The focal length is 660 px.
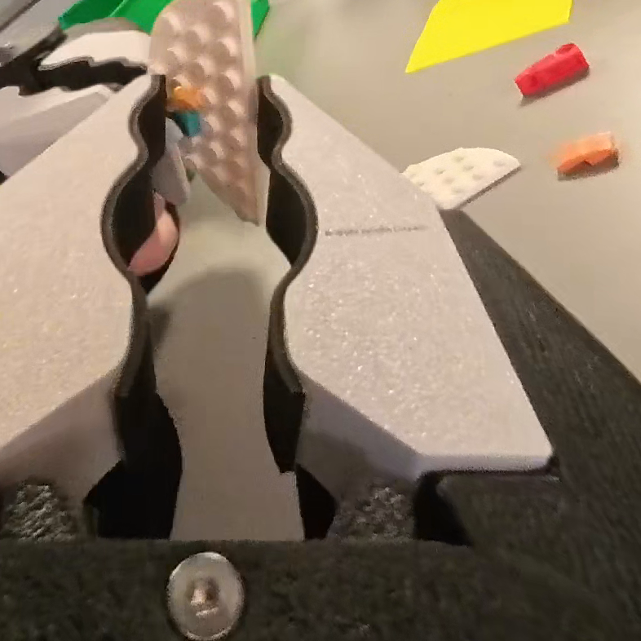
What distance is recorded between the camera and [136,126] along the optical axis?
107 millimetres

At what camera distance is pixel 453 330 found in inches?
3.27

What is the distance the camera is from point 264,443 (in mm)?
210

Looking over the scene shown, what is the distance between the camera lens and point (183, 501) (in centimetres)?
21.3

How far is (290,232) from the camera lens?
10.6cm

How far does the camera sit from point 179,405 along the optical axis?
0.800ft

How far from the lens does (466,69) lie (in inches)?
11.30

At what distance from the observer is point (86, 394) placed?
0.232 feet

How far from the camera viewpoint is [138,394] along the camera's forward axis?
0.077 metres
